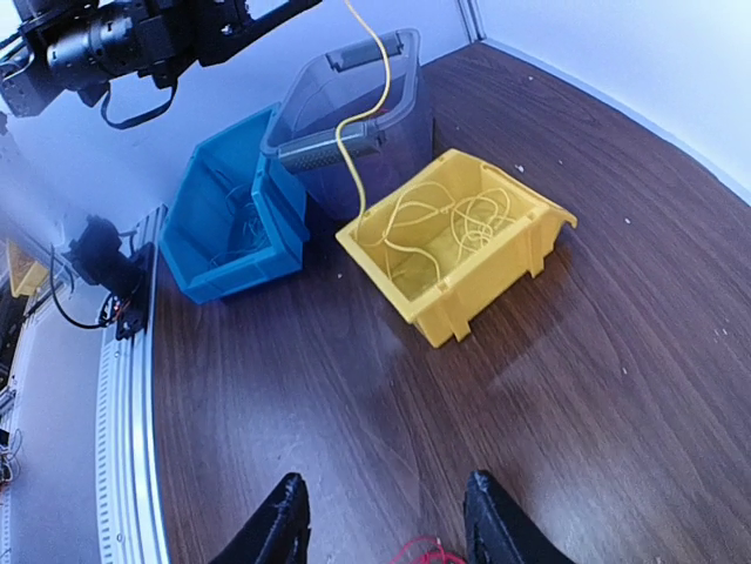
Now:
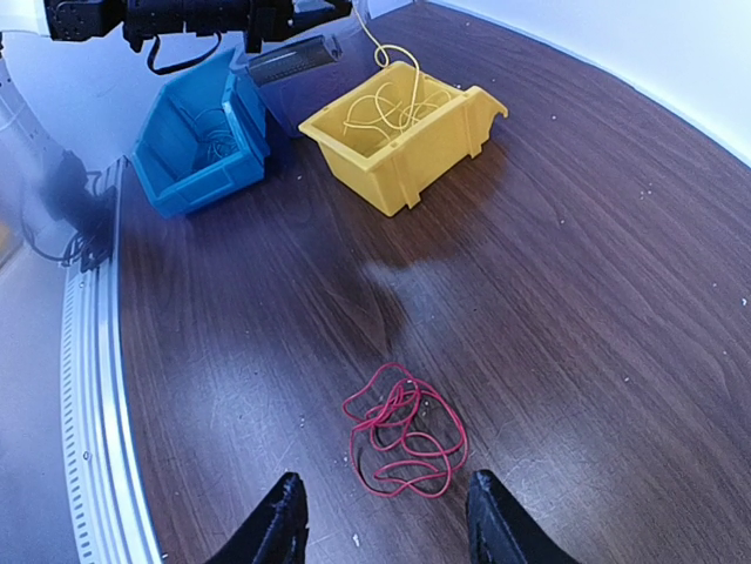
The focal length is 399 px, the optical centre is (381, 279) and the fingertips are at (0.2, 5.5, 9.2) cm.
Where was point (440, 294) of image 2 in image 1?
[481, 451]
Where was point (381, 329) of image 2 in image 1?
[416, 482]
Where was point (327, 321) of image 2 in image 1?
[361, 462]
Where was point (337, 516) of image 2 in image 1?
out of view
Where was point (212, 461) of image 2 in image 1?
out of view
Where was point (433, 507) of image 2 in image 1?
out of view
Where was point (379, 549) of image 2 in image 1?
out of view
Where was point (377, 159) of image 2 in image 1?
[421, 306]
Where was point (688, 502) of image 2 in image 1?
out of view
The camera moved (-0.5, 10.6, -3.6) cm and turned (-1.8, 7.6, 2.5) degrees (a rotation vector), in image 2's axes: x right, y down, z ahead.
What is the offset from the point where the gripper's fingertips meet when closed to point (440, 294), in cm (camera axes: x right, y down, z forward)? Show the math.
Match in image 1: (481, 451)
Lens distortion: too large to triangulate
Estimated depth ≈ 32.4 cm
Right of the camera = (x - centre x) · depth / focal length = (440 - 381) · 32.4 / 399 = 4.8 cm
Down from the camera = (y - centre y) · depth / focal length = (294 - 279) · 32.4 / 399 = 1.2 cm
Offset = (right, down, depth) - fingertips = (4.8, 1.2, 32.4) - (0.2, 5.5, 9.2) = (4.6, -4.3, 23.2) cm
Between the fingers? no
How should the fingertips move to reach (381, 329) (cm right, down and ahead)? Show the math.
Match in image 1: (416, 482)
Lens distortion: too large to triangulate
Estimated depth ≈ 32.1 cm
Right of the camera = (x - centre x) · depth / focal length = (381 - 381) · 32.1 / 399 = 0.0 cm
Down from the camera = (y - centre y) · depth / focal length = (329 - 279) · 32.1 / 399 = 4.0 cm
Offset = (right, down, depth) - fingertips = (0.0, 4.0, 32.1) - (0.2, 5.5, 9.2) = (-0.2, -1.5, 22.9) cm
Between the fingers? no
